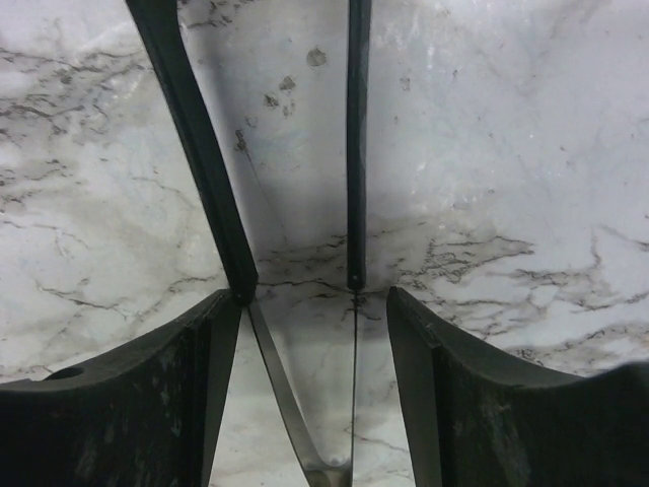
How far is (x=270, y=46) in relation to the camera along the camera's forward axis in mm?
120

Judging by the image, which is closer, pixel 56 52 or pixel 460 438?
pixel 460 438

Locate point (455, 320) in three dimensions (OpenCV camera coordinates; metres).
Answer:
(0.051, 0.029, 0.157)

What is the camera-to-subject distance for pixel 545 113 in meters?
0.128

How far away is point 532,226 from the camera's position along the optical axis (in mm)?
143

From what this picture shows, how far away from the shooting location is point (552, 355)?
165 millimetres

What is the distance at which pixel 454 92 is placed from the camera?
12.6 centimetres

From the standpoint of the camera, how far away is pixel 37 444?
0.168 feet

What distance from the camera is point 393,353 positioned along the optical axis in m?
0.130

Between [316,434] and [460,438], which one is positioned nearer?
[460,438]

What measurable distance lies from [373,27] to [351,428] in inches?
6.28

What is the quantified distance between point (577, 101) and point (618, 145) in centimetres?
2.2

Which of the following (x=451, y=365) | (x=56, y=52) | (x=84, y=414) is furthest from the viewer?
(x=56, y=52)

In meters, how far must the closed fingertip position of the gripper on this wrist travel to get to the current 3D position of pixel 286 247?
0.022

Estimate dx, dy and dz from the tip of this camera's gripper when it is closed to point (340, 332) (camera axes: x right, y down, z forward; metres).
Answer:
(0.011, 0.015, 0.010)

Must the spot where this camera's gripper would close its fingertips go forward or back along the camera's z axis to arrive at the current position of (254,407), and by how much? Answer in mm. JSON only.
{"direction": "forward", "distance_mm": 24}

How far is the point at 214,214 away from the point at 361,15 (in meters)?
0.077

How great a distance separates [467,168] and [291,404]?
0.120 metres

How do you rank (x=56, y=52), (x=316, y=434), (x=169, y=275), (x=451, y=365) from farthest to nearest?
(x=316, y=434) > (x=169, y=275) > (x=56, y=52) > (x=451, y=365)

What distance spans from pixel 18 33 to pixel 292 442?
0.183 m

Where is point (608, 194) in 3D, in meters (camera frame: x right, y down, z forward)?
(0.099, -0.018, 0.139)

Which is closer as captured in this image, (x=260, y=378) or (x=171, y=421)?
(x=171, y=421)

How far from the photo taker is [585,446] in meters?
0.039

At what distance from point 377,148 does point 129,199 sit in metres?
0.087

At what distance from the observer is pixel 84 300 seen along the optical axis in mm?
153

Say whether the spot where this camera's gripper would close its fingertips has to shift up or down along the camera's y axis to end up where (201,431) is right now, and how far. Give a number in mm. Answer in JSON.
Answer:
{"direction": "down", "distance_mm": 29}

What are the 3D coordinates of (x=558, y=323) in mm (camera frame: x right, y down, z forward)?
(93, 31, 159)
